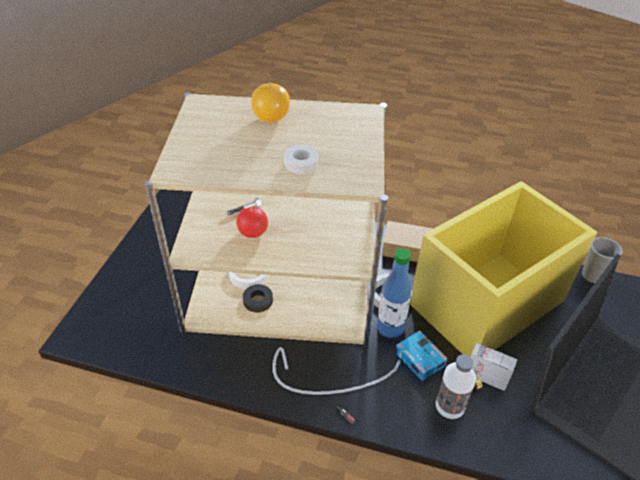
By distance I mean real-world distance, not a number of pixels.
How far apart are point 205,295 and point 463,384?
60.2 centimetres

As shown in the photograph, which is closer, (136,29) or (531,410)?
(531,410)

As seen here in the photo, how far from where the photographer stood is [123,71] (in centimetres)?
316.6

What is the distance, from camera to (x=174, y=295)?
3.925ft

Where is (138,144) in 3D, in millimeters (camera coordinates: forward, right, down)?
(2946, -901, -474)

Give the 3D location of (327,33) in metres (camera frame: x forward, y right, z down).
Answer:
(3.852, 0.049, -1.341)

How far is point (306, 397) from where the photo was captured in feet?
3.87

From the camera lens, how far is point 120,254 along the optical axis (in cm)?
145.0

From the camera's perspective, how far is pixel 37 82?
111.30 inches

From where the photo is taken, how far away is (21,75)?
2751 mm

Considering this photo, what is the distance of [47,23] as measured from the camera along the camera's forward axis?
8.951ft

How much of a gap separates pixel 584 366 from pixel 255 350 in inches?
27.02

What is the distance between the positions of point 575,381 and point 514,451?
0.697 feet

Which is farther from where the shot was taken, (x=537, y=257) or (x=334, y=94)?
(x=334, y=94)

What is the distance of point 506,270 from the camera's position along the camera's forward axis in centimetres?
143.3

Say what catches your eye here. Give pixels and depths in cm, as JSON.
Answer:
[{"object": "box", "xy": [421, 355], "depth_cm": 122.4}]

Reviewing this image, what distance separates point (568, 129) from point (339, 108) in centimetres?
233.9
